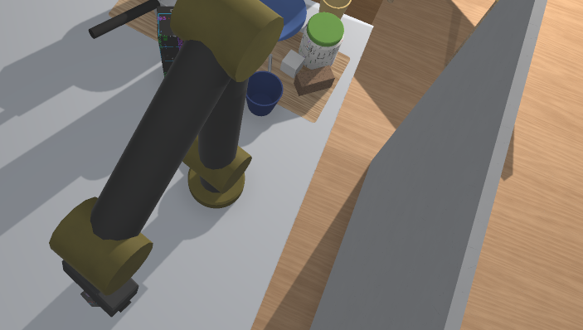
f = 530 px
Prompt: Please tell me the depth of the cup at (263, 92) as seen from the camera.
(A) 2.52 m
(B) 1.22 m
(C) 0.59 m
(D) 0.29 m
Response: (B)

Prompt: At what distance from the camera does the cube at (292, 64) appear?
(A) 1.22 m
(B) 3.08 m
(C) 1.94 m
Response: (A)

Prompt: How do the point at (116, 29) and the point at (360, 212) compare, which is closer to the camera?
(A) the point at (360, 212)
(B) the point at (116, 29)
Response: (B)

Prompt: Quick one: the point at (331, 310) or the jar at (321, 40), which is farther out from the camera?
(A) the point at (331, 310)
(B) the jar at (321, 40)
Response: (A)

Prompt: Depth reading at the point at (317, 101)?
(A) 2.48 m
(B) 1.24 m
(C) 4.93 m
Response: (B)

